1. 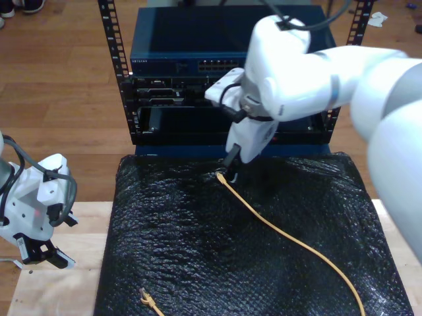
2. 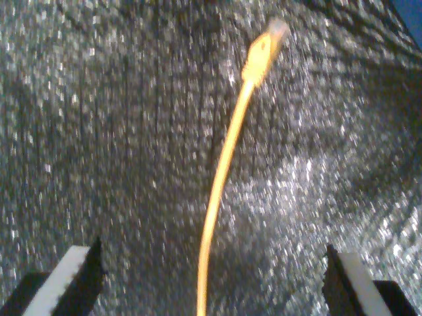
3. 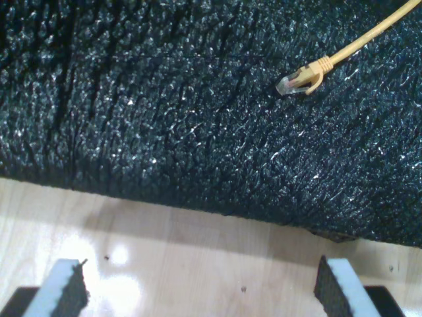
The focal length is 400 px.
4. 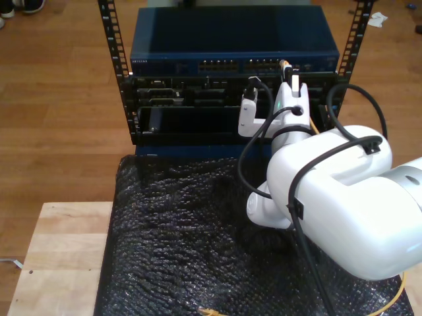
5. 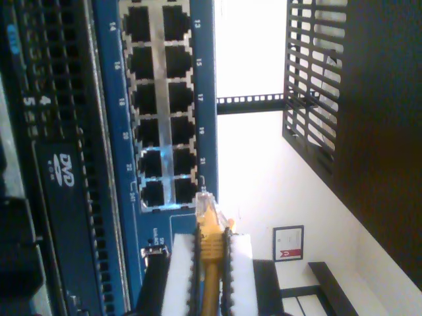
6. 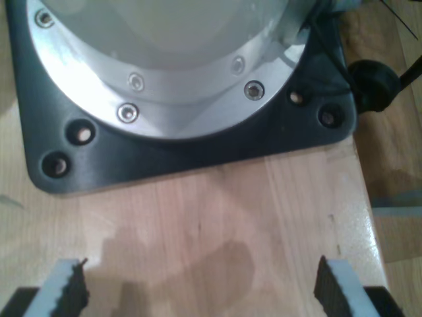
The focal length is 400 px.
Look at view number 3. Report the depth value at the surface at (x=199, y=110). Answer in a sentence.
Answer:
The range from the camera to the surface at (x=199, y=110) is 239 millimetres.
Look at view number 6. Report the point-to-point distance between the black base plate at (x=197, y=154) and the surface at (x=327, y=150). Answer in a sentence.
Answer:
The vector from the black base plate at (x=197, y=154) to the surface at (x=327, y=150) has a length of 62 millimetres.
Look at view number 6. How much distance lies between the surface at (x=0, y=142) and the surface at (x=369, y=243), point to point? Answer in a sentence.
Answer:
From the surface at (x=0, y=142) to the surface at (x=369, y=243) it is 168 millimetres.
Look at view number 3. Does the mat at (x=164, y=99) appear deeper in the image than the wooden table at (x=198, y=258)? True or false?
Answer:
false
